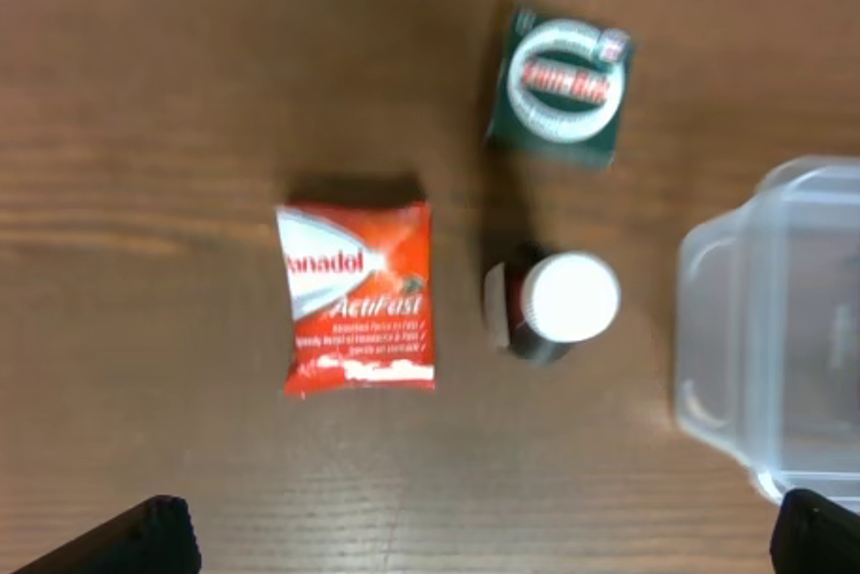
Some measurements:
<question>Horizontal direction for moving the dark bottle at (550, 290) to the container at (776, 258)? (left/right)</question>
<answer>right</answer>
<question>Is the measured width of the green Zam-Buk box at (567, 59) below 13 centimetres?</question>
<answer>yep</answer>
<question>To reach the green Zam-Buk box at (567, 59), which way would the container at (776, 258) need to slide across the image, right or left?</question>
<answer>left</answer>
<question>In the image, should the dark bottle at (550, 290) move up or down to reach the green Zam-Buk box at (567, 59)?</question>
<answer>up</answer>
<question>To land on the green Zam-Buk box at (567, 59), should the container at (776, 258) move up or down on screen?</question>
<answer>up</answer>
